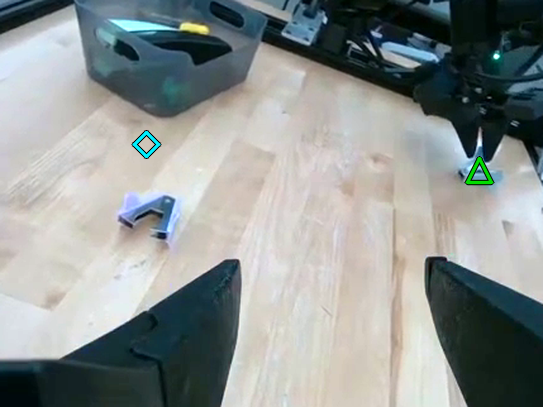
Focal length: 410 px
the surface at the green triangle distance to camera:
52 cm
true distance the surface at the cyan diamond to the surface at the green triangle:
41 cm
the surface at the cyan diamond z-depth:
41 cm
